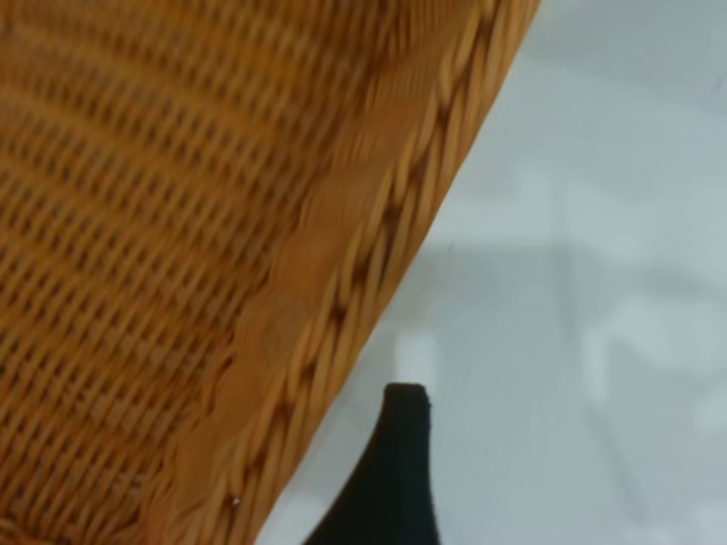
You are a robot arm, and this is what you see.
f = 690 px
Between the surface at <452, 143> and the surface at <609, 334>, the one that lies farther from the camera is the surface at <609, 334>.
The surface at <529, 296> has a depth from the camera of 23.2 cm.
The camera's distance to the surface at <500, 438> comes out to 23.2 cm.
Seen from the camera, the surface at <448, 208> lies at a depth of 23.6 cm.
